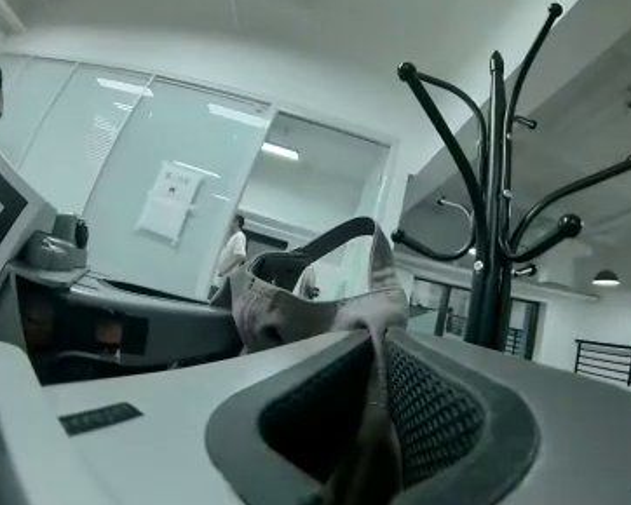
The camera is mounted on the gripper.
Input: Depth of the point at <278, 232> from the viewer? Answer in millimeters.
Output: 4732 mm
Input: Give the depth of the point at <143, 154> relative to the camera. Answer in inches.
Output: 68.2 in
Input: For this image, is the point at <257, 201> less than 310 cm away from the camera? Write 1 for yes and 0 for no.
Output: 0
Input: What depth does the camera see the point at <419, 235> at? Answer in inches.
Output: 178.0 in
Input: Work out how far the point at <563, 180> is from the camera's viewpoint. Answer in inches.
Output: 90.5 in
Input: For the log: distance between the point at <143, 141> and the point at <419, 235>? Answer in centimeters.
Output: 423.8 cm
